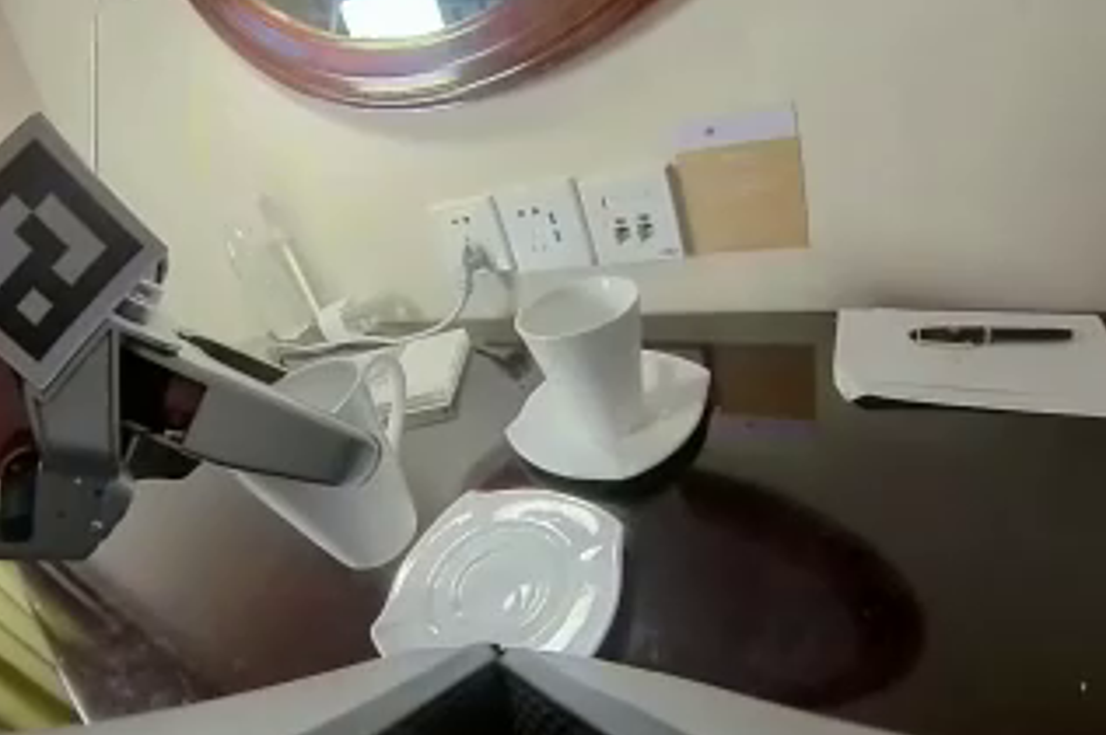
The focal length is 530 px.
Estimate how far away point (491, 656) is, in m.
0.100
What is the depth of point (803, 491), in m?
0.278
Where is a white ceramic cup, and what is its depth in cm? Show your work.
Pixel: (610, 404)
Edge pixels: (564, 286), (639, 420)
Size in pixels = √((639 - 564)² + (420 - 286)²) = 154 px
True size ≈ 10.9 cm
Depth = focal length × true size / size in pixels = 530 × 10.9 / 154 = 37.5 cm
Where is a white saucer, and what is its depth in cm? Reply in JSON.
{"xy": [526, 565], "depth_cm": 29.9}
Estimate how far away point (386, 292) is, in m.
0.709
